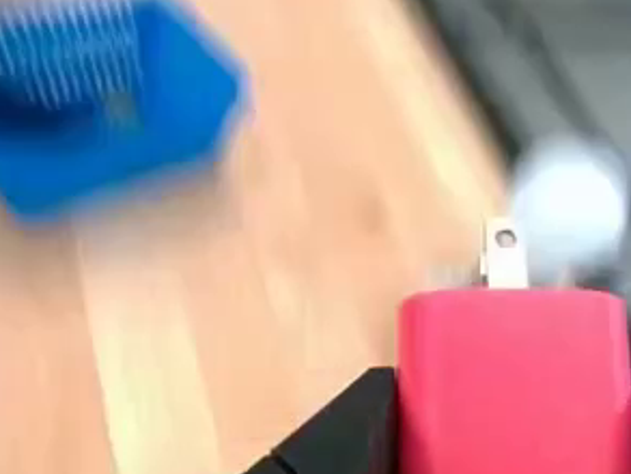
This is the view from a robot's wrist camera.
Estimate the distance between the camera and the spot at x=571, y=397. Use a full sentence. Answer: Measured from the camera, the spot at x=571, y=397 is 8.5 centimetres away.
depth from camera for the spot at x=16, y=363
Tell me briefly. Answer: The camera depth at the spot at x=16, y=363 is 35.5 centimetres.
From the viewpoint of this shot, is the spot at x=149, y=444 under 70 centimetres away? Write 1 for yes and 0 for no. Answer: 1
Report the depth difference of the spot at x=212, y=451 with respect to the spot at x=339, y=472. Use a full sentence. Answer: Relative to the camera, the spot at x=212, y=451 is deeper than the spot at x=339, y=472 by 27.3 centimetres.
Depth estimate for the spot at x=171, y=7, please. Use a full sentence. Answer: Judging by eye, the spot at x=171, y=7 is 45.6 centimetres from the camera.
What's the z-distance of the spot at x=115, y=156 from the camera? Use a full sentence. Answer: The photo places the spot at x=115, y=156 at a depth of 39.9 centimetres.
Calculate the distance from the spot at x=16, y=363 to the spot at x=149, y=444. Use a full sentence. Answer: The 3D distance between the spot at x=16, y=363 and the spot at x=149, y=444 comes to 7.4 centimetres.
